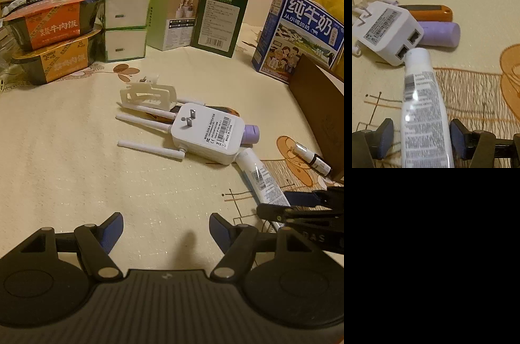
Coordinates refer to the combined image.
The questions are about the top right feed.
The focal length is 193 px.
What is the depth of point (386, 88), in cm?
20.4
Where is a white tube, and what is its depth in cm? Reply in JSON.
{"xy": [423, 118], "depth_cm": 12.6}
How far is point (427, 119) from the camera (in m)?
0.125
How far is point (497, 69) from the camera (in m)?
0.199
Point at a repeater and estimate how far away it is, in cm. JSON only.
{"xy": [386, 31], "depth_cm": 19.6}
